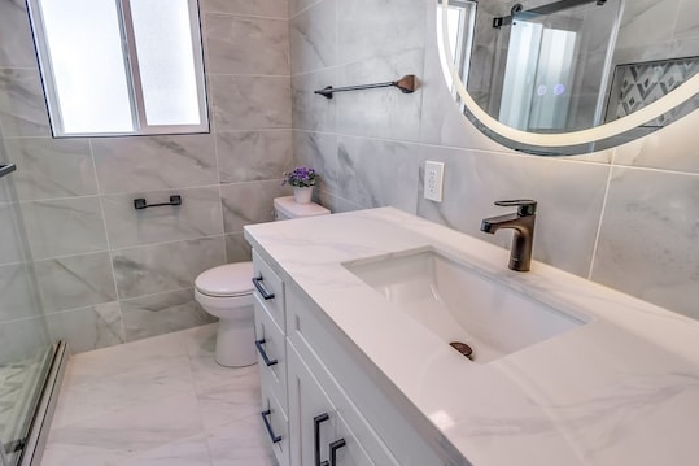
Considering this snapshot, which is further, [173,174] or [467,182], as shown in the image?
[173,174]

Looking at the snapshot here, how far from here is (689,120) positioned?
655 millimetres

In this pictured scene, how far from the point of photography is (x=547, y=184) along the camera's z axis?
89 centimetres

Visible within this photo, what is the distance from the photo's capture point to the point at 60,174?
1745mm

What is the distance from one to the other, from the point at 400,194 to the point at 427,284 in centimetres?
44

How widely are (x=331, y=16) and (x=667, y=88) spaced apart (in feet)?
4.45

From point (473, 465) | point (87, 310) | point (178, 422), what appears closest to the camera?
point (473, 465)

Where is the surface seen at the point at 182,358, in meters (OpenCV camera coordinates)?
(-0.88, 0.66, 1.97)

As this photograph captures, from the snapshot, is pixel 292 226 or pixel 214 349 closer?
pixel 292 226

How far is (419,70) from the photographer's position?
4.00 feet

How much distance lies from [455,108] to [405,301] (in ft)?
1.89

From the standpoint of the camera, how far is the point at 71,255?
6.08 ft

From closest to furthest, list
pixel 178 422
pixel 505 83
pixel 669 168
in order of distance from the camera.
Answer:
pixel 669 168 → pixel 505 83 → pixel 178 422

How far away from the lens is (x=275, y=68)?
207 cm

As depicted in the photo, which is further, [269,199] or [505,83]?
[269,199]

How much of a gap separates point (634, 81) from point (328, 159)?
4.24ft

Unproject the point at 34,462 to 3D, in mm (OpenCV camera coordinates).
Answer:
(-1136, 825, 1332)

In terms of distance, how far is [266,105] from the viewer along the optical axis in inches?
82.7

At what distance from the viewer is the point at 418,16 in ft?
3.90

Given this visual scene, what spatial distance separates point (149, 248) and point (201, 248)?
268 mm

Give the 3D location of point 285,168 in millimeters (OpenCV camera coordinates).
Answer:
(-383, -389, 2239)

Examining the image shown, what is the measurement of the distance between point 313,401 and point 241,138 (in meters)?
1.60

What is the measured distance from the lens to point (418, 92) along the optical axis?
1231mm
